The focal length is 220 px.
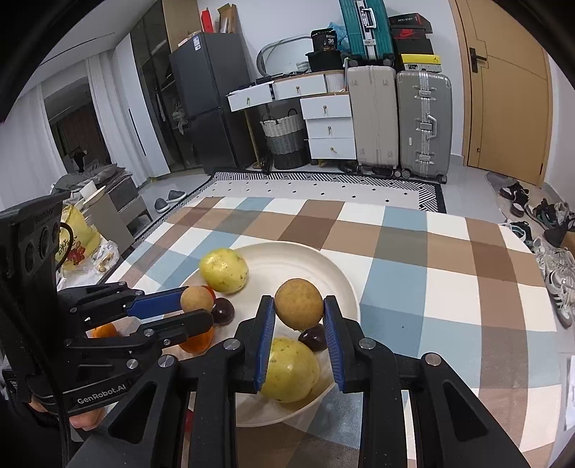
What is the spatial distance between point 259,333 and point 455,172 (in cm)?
218.5

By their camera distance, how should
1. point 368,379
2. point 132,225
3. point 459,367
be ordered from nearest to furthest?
point 368,379 < point 459,367 < point 132,225

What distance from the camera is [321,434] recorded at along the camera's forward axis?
0.131 meters

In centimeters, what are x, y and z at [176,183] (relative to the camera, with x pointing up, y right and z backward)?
(82.9, -154.6, -241.4)

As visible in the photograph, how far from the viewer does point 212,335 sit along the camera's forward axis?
0.680ft

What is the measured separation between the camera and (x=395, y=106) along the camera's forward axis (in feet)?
3.853

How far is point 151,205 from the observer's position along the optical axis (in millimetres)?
2051

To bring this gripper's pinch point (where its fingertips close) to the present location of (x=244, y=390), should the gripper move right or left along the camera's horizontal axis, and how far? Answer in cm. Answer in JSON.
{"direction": "left", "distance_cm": 1.9}

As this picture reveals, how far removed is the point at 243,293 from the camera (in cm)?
25.6

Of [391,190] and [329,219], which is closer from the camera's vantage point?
[329,219]

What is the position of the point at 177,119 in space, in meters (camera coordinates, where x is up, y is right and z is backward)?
(1.599, -1.491, -2.074)

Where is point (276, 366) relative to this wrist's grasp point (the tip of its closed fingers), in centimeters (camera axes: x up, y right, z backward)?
(-4.4, -1.6, -0.7)

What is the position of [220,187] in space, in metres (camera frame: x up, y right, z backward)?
(0.574, -0.728, -1.926)

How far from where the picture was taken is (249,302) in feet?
0.802

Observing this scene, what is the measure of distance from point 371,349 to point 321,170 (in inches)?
75.77

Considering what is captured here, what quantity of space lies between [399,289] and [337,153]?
65.25 inches

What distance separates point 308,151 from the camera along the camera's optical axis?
6.300 ft

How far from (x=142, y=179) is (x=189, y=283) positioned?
3.891m

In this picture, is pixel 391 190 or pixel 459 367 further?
pixel 391 190

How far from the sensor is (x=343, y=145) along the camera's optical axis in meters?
1.587

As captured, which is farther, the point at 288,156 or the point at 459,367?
the point at 288,156

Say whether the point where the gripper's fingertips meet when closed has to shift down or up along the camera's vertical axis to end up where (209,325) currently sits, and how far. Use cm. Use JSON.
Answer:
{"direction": "down", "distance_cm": 2.0}

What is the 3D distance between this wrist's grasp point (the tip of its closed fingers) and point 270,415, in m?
0.097

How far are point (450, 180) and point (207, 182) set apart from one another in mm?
2312

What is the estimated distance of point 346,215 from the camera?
35.4 cm

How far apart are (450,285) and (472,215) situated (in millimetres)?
1333

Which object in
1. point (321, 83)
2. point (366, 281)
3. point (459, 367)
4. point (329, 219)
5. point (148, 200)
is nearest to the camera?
point (459, 367)
